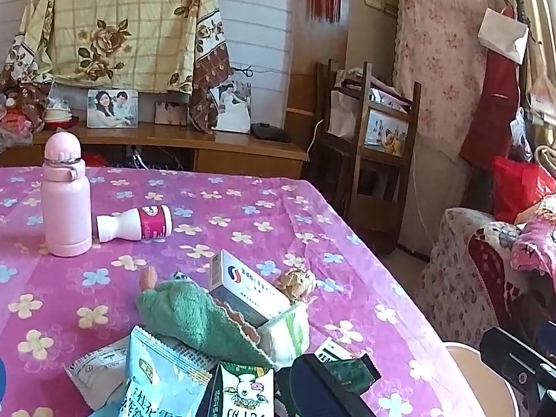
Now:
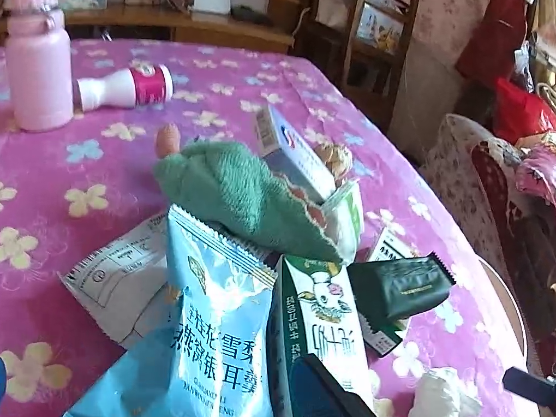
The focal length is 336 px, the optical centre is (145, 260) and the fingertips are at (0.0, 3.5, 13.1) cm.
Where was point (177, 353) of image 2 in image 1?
[121, 413]
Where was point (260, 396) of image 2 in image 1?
out of view
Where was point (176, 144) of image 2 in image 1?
[152, 282]
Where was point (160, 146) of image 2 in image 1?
[142, 282]
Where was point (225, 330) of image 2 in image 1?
[162, 407]
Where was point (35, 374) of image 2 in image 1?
out of view
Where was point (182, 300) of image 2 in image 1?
[129, 384]
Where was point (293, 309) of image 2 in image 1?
[218, 398]
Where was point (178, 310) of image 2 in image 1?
[126, 389]
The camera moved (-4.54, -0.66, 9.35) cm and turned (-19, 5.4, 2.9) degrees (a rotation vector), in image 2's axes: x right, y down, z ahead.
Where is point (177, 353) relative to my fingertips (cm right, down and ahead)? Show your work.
In image 1: (121, 413)
Lens distortion: large, but it mostly cancels out here
With the camera's turn undone = (121, 413) rotated by (19, -5.4, -2.9) degrees = (97, 295)
Parallax in x = 97 - 177 = -80 px
Pixels from centre = 97 - 145 = -48 px
Depth = (focal length · move right - pixels from centre · move ahead) / parallax = (336 · (-4.54) - (-48) · 9.35) / (-80) = (-1525.44 - (-448.8)) / (-80) = -1076.64 / (-80) = 13.5 cm
Right of the camera = (x - centre x) · depth / focal length = (177 - 145) · 13.5 / 336 = 1.3 cm
Down from the camera = (y - centre y) · depth / focal length = (353 - 260) · 13.5 / 336 = 3.7 cm
Offset = (right, down, depth) - fingertips = (1.3, 3.7, 13.5) - (0.0, 3.5, 13.1) = (1.3, 0.2, 0.4) cm
Between the fingers? yes
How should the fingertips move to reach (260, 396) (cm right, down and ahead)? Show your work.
In image 1: out of view, so can't triangulate
Depth by eye ≈ 14.4 cm
Right of the camera ≈ 5.5 cm
Down from the camera ≈ 6.5 cm
Offset = (right, down, depth) - fingertips = (5.5, 6.5, 14.4) - (0.0, 3.5, 13.1) = (5.5, 3.0, 1.3) cm
Between the fingers? no
